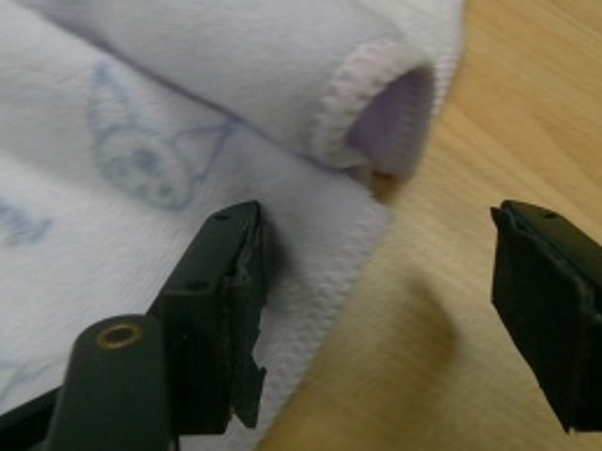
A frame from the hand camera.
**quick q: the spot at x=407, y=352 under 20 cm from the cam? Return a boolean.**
True

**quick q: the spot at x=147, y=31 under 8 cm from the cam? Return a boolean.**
False

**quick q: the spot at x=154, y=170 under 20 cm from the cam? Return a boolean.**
True

